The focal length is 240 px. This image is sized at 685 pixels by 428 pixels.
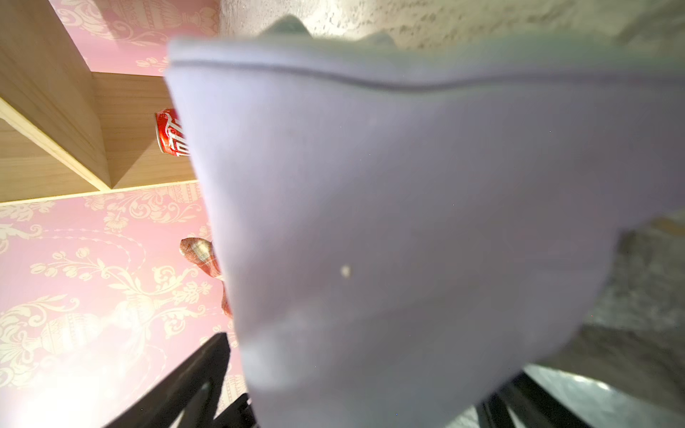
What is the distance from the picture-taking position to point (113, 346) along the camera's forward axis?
0.584m

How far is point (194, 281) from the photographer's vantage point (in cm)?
68.0

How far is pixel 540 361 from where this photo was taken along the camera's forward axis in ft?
0.238

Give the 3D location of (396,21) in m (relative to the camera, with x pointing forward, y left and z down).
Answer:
(0.101, -0.023, -0.074)

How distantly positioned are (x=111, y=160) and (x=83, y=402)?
0.550 meters

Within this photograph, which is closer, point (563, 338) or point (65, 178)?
point (563, 338)

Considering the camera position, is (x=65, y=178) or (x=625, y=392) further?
(x=65, y=178)

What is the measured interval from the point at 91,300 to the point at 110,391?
20.6 cm

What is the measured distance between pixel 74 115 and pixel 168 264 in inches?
17.54

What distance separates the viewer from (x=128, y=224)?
624 mm

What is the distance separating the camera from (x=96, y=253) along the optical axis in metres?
0.587

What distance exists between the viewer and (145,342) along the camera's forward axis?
613mm

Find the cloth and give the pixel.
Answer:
(407, 203)

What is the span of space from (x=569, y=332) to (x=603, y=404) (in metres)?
0.019

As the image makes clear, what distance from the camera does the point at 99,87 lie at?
0.407 meters

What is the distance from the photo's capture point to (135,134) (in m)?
0.422

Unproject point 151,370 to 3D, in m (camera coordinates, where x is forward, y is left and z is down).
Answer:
(0.612, 0.487, 0.380)

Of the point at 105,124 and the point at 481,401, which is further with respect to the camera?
the point at 105,124
